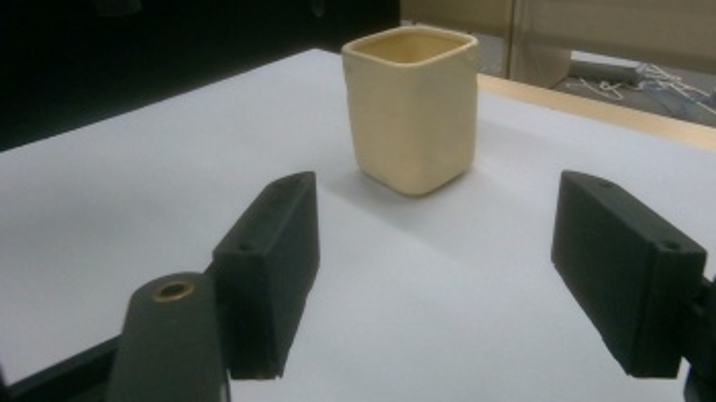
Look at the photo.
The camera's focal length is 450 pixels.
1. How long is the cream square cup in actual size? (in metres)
0.137m
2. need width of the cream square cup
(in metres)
0.096m
